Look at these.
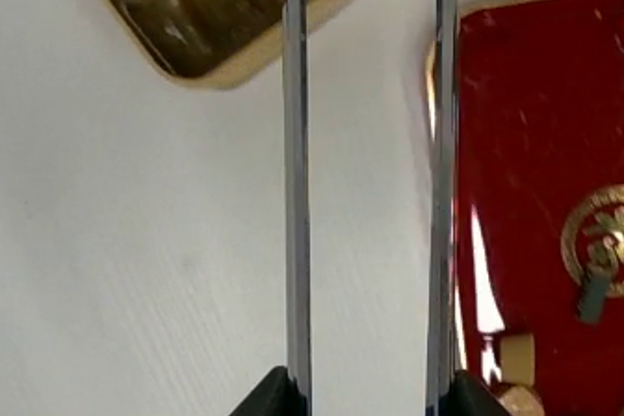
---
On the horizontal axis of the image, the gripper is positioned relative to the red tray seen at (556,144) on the left.
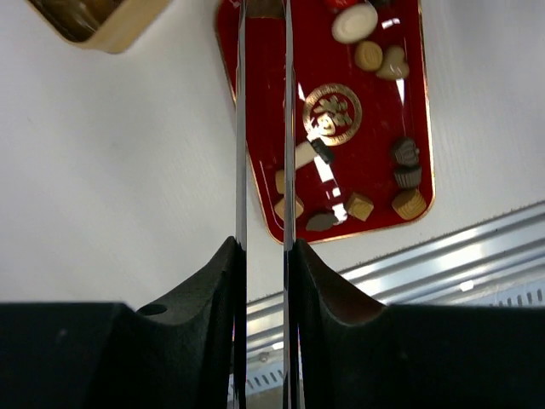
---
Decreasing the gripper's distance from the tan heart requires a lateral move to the right.
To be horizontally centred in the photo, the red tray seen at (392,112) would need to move left.
